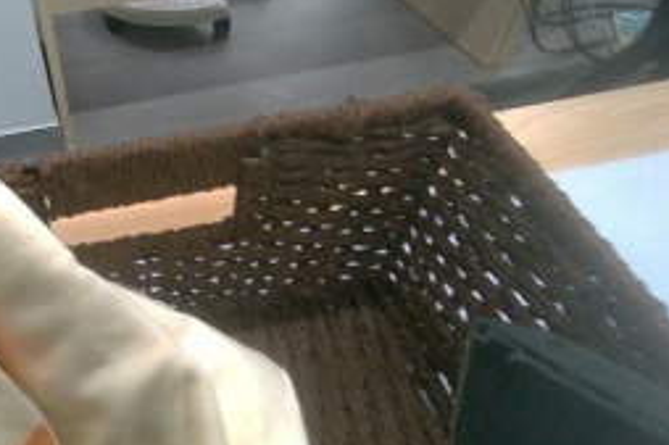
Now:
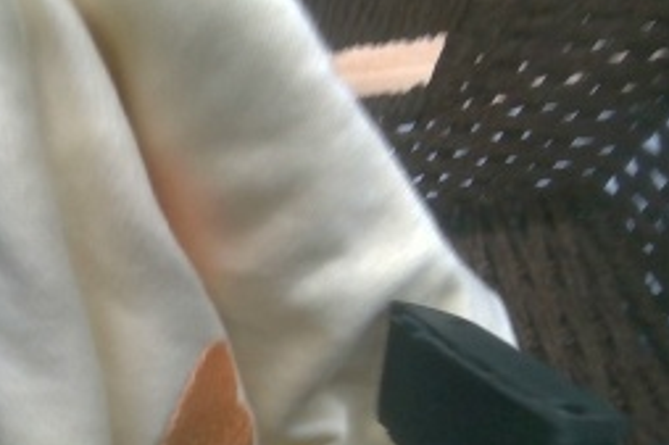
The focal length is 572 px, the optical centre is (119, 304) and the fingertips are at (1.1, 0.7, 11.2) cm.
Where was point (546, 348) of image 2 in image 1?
[352, 407]
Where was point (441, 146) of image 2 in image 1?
[257, 257]
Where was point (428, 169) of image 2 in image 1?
[254, 274]
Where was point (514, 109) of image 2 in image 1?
[302, 229]
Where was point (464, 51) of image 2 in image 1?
[249, 195]
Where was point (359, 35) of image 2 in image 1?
[169, 190]
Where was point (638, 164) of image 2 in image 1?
[402, 262]
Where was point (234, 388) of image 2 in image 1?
out of view
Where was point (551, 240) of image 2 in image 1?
[356, 321]
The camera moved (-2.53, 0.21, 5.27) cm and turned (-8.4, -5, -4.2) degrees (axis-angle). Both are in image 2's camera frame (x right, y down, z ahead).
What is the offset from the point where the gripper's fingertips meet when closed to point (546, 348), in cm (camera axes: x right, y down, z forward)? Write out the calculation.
In image 1: (352, 407)
Lens distortion: small
Without the rotation = (352, 407) rotated by (8.4, 5, 4.2) degrees = (402, 343)
Parallax in x = 402 − 546 = -144 px
Pixels from centre = 402 − 119 = 283 px
Depth = (focal length × move right − pixels from centre × move ahead) / parallax = (572 × (-2.53) − 283 × 5.27) / (-144) = (-1447.16 − 1491.41) / (-144) = -2938.57 / (-144) = 20.4 cm
Right of the camera ≈ 15.4 cm
Down from the camera ≈ 1.6 cm
From the fingertips = (right, down, depth) − fingertips = (15.4, 1.6, 20.4) − (1.1, 0.7, 11.2) = (14.3, 0.9, 9.2) cm
Is that point where the fingertips would close? no
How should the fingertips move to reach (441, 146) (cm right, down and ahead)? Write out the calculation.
In image 1: (257, 257)
Lens distortion: small
Without the rotation = (257, 257) rotated by (8.4, 5, 4.2) degrees = (321, 181)
Parallax in x = 321 − 441 = -120 px
Pixels from centre = 321 − 119 = 202 px
Depth = (focal length × move right − pixels from centre × move ahead) / parallax = (572 × (-2.53) − 202 × 5.27) / (-120) = (-1447.16 − 1064.54) / (-120) = -2511.7 / (-120) = 20.9 cm
Right of the camera = (x − centre x) × depth / focal length = (441 − 119) × 20.9 / 572 = 11.8 cm
Down from the camera = (y − centre y) × depth / focal length = (146 − 304) × 20.9 / 572 = -5.8 cm
From the fingertips = (right, down, depth) − fingertips = (11.8, -5.8, 20.9) − (1.1, 0.7, 11.2) = (10.7, -6.5, 9.7) cm
Is that point where the fingertips would close? no
